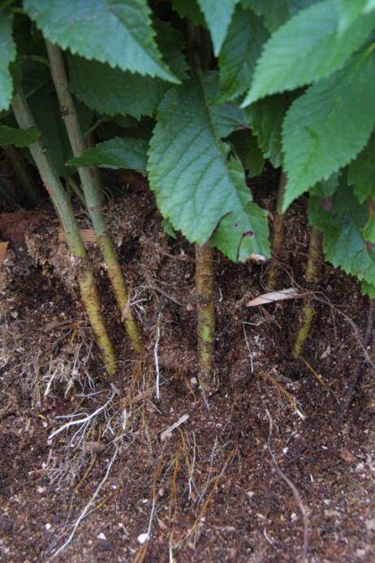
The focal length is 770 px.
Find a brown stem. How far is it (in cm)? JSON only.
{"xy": [205, 314], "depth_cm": 49.1}
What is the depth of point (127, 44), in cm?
34.2
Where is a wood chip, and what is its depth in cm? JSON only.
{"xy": [276, 297], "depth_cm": 50.4}
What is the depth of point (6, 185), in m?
0.538
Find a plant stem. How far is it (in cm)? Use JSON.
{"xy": [92, 191], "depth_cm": 45.7}
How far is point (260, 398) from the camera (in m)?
0.497
